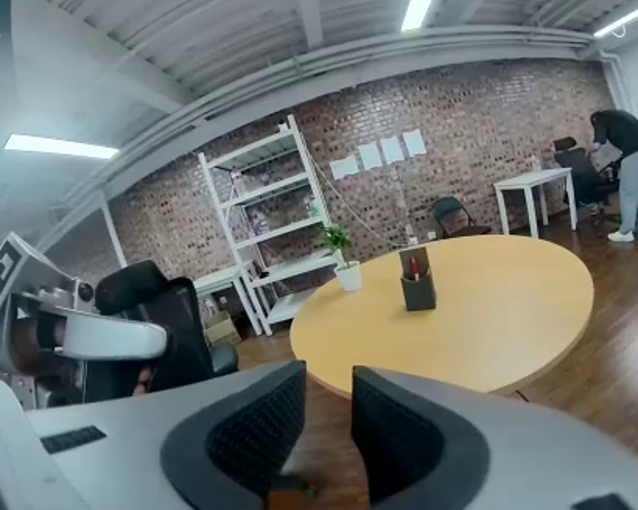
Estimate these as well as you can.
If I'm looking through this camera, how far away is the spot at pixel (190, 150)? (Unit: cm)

~258.3 cm

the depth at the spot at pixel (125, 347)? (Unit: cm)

~12.0 cm

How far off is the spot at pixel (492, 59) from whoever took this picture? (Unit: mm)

~2058 mm

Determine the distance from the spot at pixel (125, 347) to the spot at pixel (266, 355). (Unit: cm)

~208.6 cm

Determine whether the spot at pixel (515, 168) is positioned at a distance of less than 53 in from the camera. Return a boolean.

False

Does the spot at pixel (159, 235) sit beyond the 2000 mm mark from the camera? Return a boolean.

True

